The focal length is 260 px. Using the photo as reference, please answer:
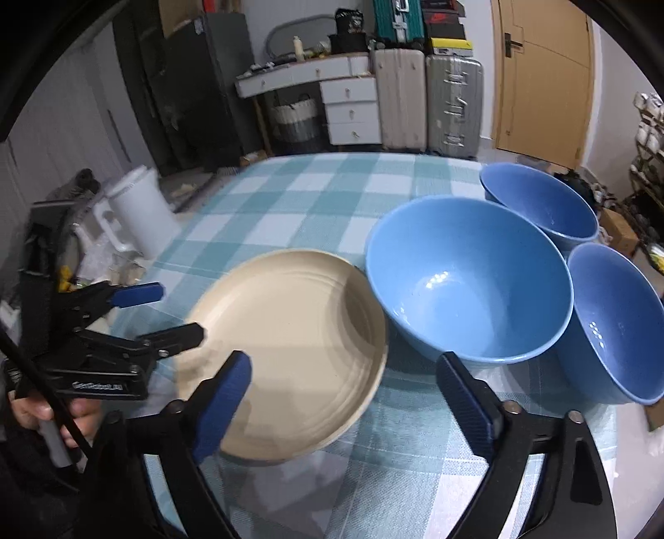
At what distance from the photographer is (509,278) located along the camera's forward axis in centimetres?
22.6

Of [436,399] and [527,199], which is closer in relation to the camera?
[436,399]

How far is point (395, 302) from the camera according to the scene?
22.1 centimetres

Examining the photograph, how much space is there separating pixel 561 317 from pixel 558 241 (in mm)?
100

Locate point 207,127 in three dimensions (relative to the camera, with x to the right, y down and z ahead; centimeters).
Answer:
(-125.6, -144.5, 174.6)

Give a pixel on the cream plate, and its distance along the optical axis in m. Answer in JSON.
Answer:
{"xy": [286, 352], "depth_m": 0.246}

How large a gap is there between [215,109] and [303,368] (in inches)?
92.19

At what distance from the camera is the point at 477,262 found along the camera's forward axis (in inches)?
9.83

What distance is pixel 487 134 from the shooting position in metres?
1.778

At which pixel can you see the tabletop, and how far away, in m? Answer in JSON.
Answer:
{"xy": [315, 195], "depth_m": 0.459}

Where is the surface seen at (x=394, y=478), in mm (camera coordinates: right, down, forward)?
(42, 161, 162)

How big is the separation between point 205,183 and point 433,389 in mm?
2405

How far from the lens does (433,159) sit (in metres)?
0.522

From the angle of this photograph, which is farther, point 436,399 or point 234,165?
point 234,165

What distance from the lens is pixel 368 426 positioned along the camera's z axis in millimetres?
199

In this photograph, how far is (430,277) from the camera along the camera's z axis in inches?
10.26

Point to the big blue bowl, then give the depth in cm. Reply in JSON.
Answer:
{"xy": [469, 286], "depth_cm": 25.5}

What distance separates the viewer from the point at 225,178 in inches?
74.08

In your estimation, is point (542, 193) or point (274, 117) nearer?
point (542, 193)

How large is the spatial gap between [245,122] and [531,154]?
8.831 feet
